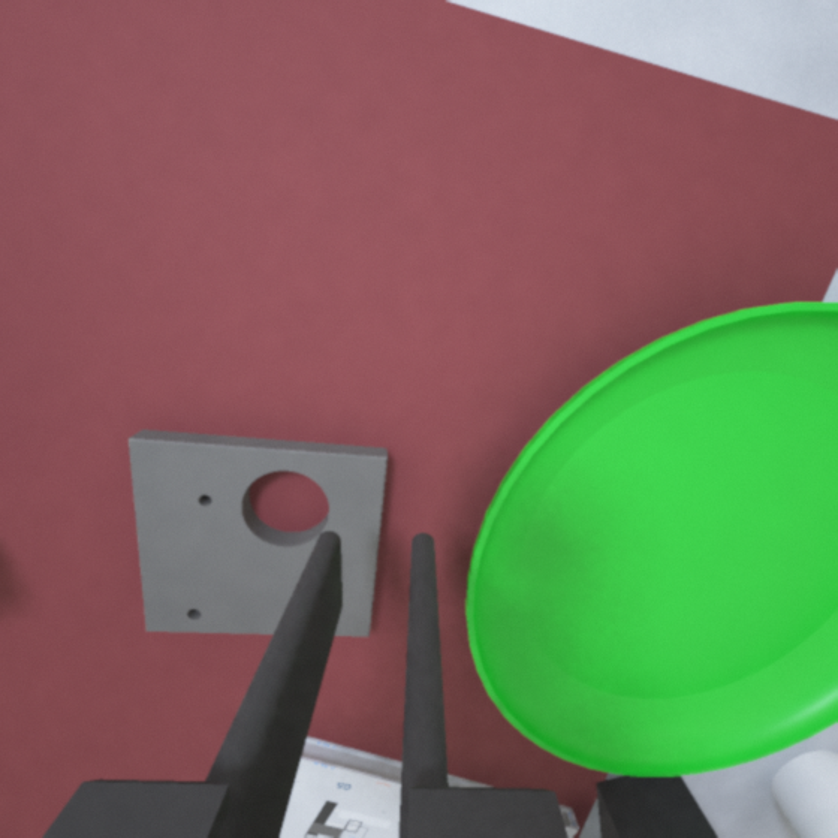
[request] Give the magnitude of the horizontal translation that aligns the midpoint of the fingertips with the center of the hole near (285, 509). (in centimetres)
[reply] Approximately 3 cm.
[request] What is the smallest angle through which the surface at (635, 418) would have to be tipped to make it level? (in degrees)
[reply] Approximately 0 deg.
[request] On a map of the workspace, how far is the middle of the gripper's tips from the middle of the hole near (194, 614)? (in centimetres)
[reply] Approximately 8 cm.
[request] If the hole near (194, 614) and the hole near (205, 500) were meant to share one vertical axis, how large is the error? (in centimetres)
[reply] Approximately 5 cm.
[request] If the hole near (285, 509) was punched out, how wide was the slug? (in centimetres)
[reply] Approximately 3 cm.
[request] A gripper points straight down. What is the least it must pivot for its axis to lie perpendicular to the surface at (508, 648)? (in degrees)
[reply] Approximately 26 deg.
